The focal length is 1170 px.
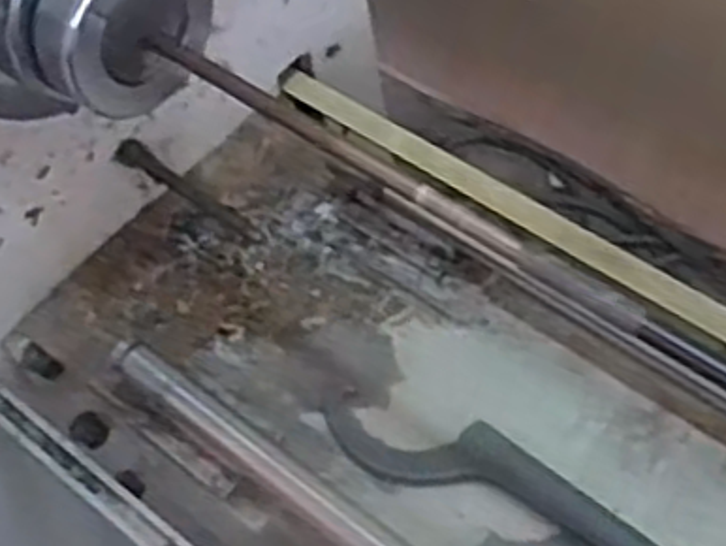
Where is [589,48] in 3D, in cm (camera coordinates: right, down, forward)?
(30.6, -30.3, 157.1)

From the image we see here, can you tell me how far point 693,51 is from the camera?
1.518 m

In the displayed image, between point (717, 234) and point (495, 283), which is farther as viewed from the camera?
point (717, 234)

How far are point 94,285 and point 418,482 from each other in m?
0.311

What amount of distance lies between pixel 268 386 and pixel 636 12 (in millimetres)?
885

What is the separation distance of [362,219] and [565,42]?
751mm

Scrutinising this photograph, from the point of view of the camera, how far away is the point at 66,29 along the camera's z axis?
0.684 m

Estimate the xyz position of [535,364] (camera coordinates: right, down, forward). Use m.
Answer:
(0.125, 0.066, 0.849)

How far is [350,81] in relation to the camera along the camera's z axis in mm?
1096

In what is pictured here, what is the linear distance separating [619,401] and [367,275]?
0.216 meters

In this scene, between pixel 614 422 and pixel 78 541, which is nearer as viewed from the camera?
pixel 614 422

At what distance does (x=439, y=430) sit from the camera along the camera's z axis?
32.65 inches

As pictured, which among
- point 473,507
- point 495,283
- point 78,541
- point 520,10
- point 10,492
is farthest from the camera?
point 520,10

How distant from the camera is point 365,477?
814 mm

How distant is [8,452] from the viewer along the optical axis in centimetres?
98.0

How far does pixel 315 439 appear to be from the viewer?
2.729 feet

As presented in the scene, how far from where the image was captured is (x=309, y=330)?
89.8cm

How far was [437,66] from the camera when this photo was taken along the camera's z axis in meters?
1.681

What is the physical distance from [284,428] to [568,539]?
21.2 cm

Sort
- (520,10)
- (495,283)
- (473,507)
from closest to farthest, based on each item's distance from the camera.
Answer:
(473,507) → (495,283) → (520,10)

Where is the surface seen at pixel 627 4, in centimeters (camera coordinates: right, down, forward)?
(34.4, -34.9, 151.3)

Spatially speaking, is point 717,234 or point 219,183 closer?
point 219,183

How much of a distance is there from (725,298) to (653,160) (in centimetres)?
21.7
